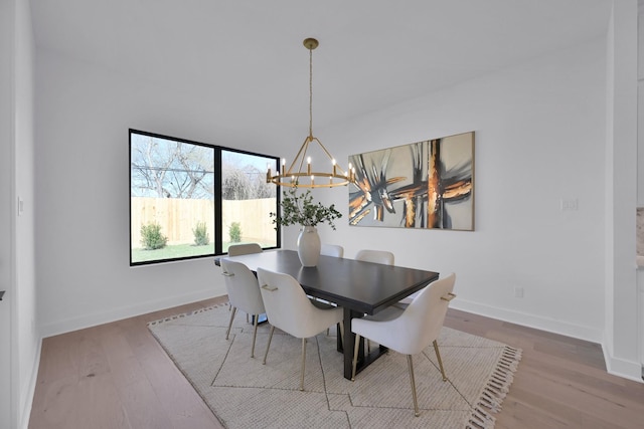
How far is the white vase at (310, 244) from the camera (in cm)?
246.1
